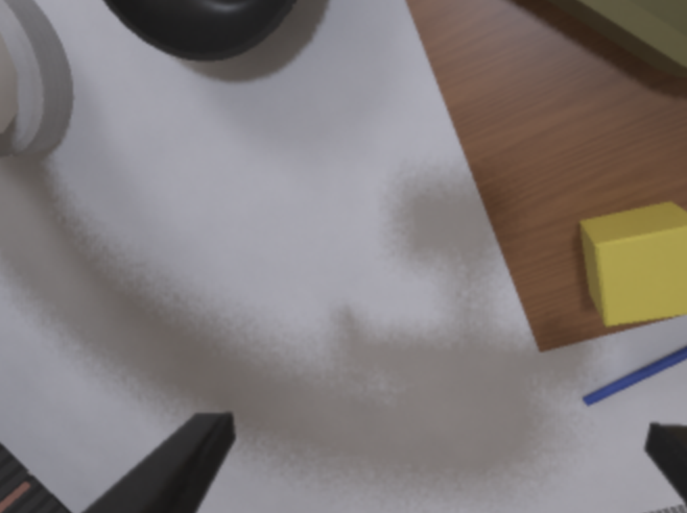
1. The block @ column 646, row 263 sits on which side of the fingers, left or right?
right
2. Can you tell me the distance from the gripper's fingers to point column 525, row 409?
about 181 millimeters
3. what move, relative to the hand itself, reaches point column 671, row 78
100 millimeters right; 85 millimeters up; 120 millimeters forward
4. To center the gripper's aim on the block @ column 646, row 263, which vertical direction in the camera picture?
up
